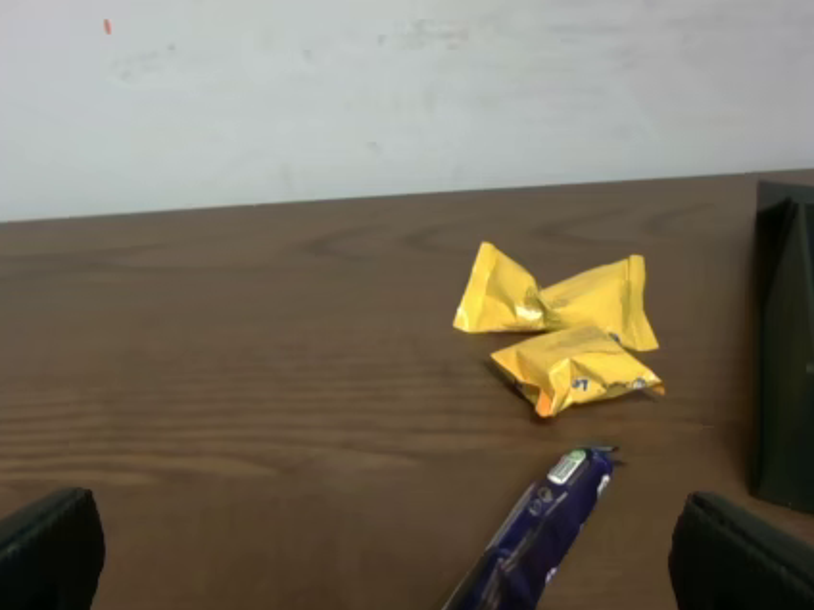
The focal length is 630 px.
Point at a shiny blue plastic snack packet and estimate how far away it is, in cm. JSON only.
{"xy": [494, 601], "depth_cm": 21.7}
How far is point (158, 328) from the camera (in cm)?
43.0
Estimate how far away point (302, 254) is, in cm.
51.0
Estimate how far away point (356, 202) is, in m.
0.592
